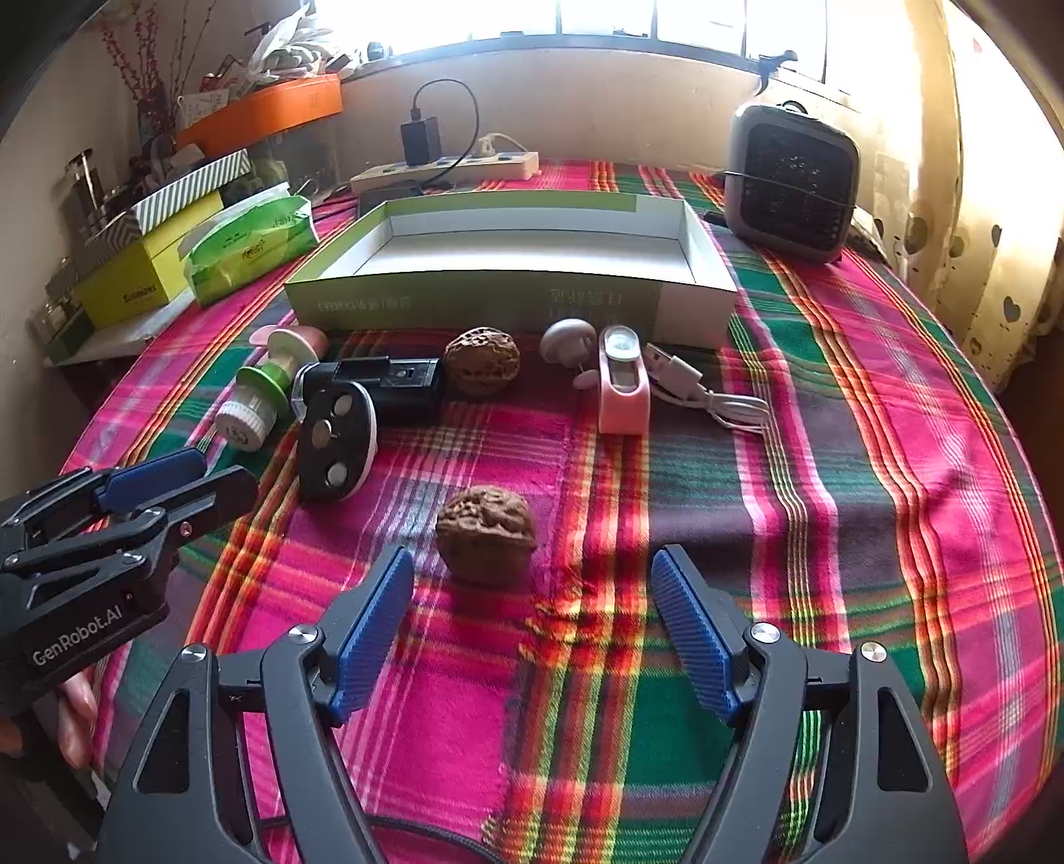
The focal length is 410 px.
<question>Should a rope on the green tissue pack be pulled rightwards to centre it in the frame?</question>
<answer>Yes</answer>
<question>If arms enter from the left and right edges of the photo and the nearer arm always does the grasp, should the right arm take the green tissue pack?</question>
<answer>No</answer>
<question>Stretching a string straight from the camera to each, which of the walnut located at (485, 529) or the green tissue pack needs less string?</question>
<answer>The walnut</answer>
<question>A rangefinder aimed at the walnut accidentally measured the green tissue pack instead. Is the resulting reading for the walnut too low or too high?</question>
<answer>Too high</answer>
